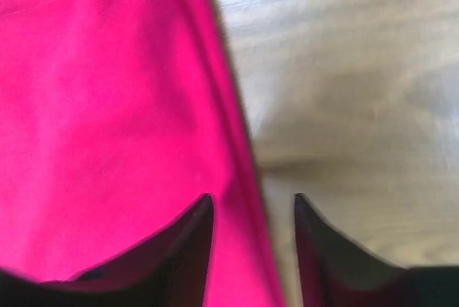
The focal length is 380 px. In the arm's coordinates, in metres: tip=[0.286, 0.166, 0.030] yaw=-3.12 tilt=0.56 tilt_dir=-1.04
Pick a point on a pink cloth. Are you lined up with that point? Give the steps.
Pink cloth: at (96, 115)
Where the gripper would land: (266, 181)
Error right in the picture ≈ -0.073 m
Error up in the picture ≈ 0.028 m
Picture right, in the arm's axes = (cos(yaw), sin(yaw)) = (cos(-3.12), sin(-3.12)) = (-1.000, -0.022)
Picture up, in the arm's axes = (-sin(yaw), cos(yaw)) = (0.022, -1.000)
Move = error right · picture right + error up · picture up = -0.073 · (-1.000, -0.022) + 0.028 · (0.022, -1.000) = (0.074, -0.026) m
Goal = tip + move = (0.286, 0.166) + (0.074, -0.026) = (0.360, 0.140) m
Distance to move = √(0.074² + (-0.026)²) = 0.078 m
Lined up (within 0.02 m)? 0.078 ≥ 0.02, so no
